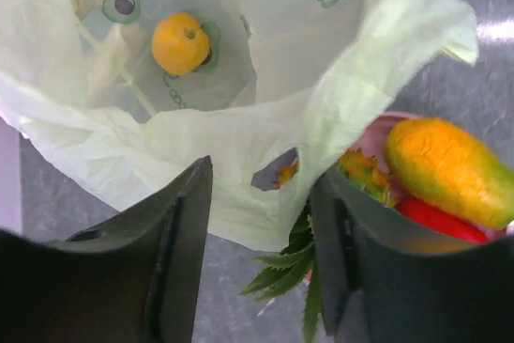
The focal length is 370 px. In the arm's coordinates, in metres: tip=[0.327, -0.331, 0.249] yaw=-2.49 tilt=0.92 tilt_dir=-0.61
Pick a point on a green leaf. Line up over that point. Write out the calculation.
Green leaf: at (313, 304)
Spot straight below the gripper: (353, 133)
Gap right in the picture ≈ 0.005 m (measured in the arm's xy plane; from this camera angle, the point appears left of the landing spot)
Gap up in the picture ≈ -0.089 m
Picture right, in the arm's axes = (cos(yaw), sin(yaw)) = (cos(-2.49), sin(-2.49)) = (-0.795, -0.606)
Picture up, in the arm's axes = (-sin(yaw), cos(yaw)) = (0.606, -0.795)
Move = gap right * picture right + gap up * picture up = 0.005 * (-0.795, -0.606) + (-0.089) * (0.606, -0.795) = (-0.058, 0.068) m
Goal = tip + move = (0.327, -0.331) + (-0.058, 0.068) = (0.269, -0.263) m
Distance to move = sqrt((-0.058)^2 + 0.068^2) = 0.089 m
Lined up before moving (within 0.02 m)? 0.089 >= 0.02, so no
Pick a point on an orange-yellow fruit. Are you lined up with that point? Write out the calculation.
Orange-yellow fruit: at (180, 44)
Spot straight below the gripper: (353, 133)
Gap right in the picture ≈ -0.168 m
Gap up in the picture ≈ 0.093 m
Picture right, in the arm's axes = (cos(yaw), sin(yaw)) = (cos(-2.49), sin(-2.49)) = (-0.795, -0.606)
Picture up, in the arm's axes = (-sin(yaw), cos(yaw)) = (0.606, -0.795)
Move = gap right * picture right + gap up * picture up = -0.168 * (-0.795, -0.606) + 0.093 * (0.606, -0.795) = (0.190, 0.028) m
Goal = tip + move = (0.327, -0.331) + (0.190, 0.028) = (0.517, -0.303) m
Distance to move = sqrt(0.190^2 + 0.028^2) = 0.192 m
Lined up (within 0.02 m)? 0.192 >= 0.02, so no
